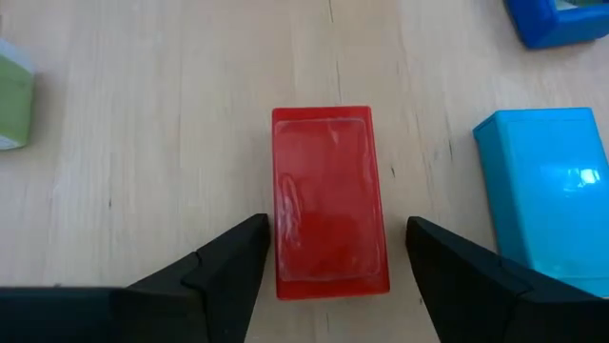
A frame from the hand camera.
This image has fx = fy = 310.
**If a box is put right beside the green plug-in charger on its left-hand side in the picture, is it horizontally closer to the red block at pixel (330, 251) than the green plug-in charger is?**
No

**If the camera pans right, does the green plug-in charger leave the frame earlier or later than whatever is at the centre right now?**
Earlier

